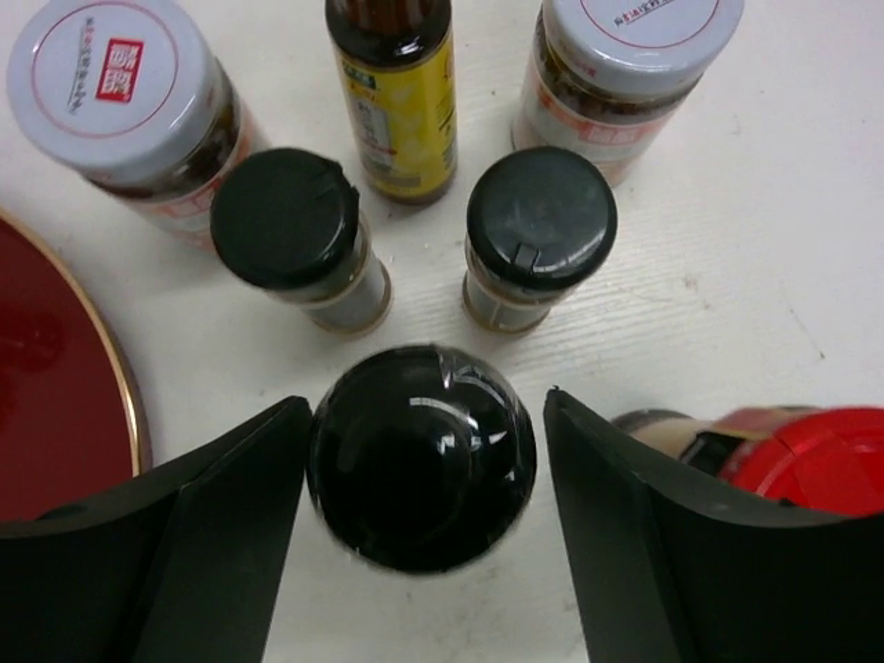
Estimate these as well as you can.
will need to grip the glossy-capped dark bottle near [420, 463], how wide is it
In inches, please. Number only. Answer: 2.0
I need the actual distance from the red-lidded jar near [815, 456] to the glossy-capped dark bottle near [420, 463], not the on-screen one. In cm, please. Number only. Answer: 7.9
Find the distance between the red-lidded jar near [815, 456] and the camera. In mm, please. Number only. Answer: 107
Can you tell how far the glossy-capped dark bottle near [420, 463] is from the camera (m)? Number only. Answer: 0.115
